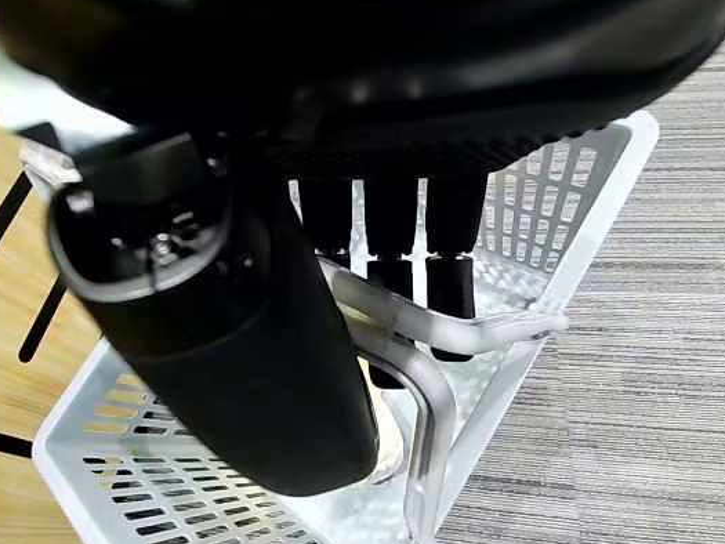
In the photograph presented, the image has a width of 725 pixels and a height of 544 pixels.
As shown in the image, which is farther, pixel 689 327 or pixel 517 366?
pixel 689 327

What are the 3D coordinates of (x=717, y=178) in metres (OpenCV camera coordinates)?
(0.632, -0.164, 0.765)

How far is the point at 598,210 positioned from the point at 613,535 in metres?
0.464

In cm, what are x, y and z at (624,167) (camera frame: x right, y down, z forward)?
(14.5, -5.7, 23.9)

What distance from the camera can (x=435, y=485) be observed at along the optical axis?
0.135 meters

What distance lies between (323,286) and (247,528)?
0.304 m

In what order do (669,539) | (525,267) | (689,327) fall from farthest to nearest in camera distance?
(689,327) → (669,539) → (525,267)

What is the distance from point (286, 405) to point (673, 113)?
3.548ft

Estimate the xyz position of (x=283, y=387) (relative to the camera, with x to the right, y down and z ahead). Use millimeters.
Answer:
(-13, 19, 67)

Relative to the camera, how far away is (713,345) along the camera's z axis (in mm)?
595

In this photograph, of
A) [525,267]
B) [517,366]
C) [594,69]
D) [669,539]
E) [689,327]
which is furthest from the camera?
[689,327]

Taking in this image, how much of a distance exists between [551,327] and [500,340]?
59 millimetres

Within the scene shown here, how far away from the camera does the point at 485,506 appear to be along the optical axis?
52.3 cm

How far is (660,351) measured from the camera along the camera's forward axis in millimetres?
603

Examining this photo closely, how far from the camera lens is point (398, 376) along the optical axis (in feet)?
0.342

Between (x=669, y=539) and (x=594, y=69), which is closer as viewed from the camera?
(x=594, y=69)

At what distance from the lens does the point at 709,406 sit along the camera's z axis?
549 millimetres

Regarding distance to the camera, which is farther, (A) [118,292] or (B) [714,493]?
(B) [714,493]

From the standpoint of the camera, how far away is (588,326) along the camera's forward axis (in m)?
0.642

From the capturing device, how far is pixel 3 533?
1.281 ft

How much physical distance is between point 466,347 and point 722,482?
62.3cm

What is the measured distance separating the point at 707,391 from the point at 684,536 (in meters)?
0.197

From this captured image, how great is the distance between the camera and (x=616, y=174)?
0.786ft
